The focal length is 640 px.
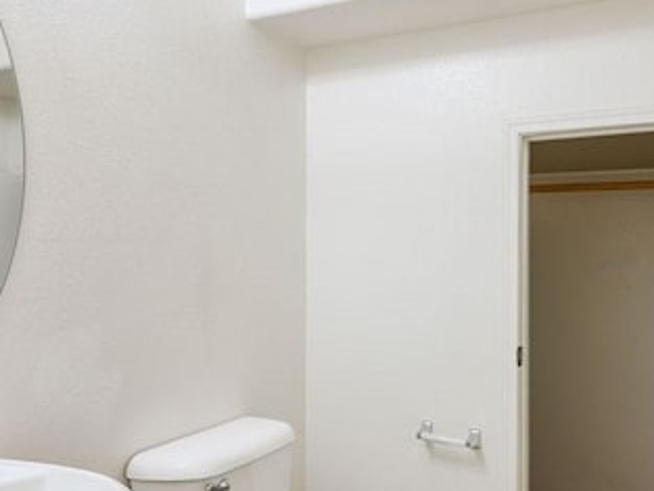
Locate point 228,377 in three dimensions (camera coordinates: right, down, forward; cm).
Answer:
(-30, 40, 197)

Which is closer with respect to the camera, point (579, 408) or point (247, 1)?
point (247, 1)

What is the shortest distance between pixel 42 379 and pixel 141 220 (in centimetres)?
46

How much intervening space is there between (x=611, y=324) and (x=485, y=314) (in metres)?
1.40

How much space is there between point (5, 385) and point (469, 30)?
1712 millimetres

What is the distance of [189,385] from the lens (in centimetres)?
181

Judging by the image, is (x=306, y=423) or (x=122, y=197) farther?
(x=306, y=423)

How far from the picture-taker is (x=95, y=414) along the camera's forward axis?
1509 mm

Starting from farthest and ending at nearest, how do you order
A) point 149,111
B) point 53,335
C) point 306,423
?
point 306,423, point 149,111, point 53,335

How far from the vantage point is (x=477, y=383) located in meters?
2.10

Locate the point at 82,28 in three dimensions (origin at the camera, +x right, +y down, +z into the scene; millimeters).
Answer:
(-566, -503, 1496)

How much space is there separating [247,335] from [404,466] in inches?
28.6

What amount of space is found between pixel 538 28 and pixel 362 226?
2.84ft

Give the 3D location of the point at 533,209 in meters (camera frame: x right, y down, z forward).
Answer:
(1.08, -0.19, 3.35)

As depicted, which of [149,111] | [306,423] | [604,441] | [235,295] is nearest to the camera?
[149,111]

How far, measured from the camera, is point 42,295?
139cm

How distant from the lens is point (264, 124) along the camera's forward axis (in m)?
2.15

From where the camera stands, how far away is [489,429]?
6.79 ft

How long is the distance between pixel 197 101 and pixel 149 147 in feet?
0.84

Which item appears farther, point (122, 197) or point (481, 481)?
point (481, 481)

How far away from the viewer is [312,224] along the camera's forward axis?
2384 millimetres

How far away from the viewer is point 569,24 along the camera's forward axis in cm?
200

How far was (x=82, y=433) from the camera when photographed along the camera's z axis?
1.47 m
